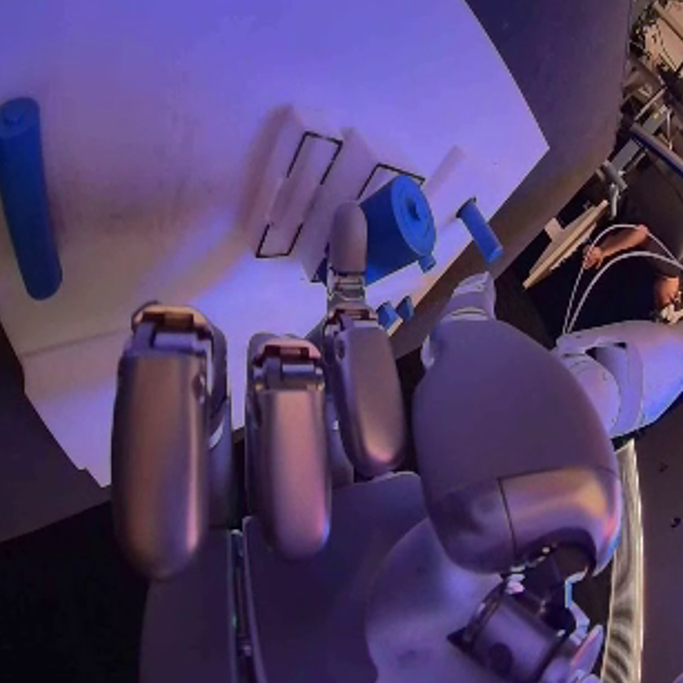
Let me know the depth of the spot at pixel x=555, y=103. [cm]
Around 17.1 cm.
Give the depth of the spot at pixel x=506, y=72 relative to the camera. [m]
Roughly 0.121 m.
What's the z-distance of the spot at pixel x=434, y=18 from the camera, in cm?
8.3 cm from the camera.
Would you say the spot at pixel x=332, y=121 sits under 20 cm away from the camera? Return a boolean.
true
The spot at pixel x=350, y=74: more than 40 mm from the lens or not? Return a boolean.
true
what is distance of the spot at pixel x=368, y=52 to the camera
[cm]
I'd estimate 8.6 cm.
